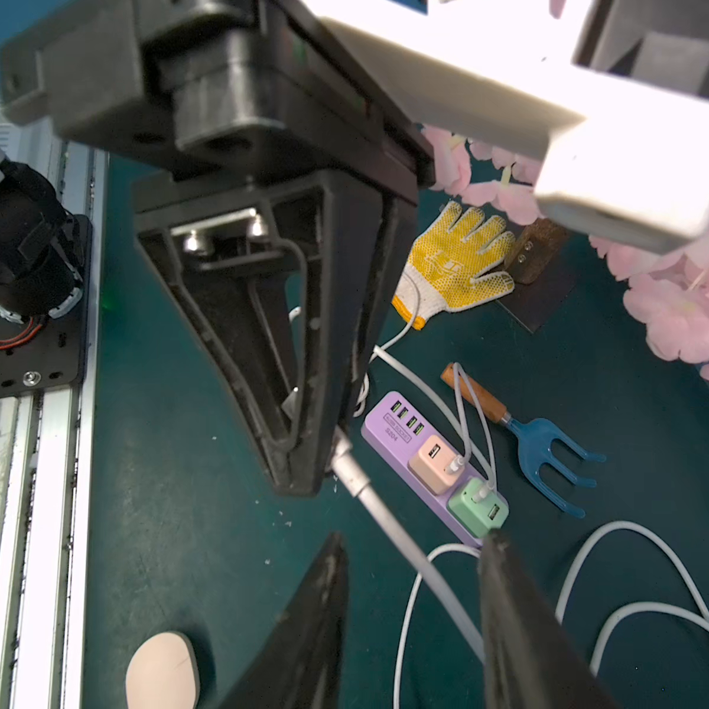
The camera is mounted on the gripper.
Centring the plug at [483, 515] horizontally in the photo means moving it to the left.
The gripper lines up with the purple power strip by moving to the left.
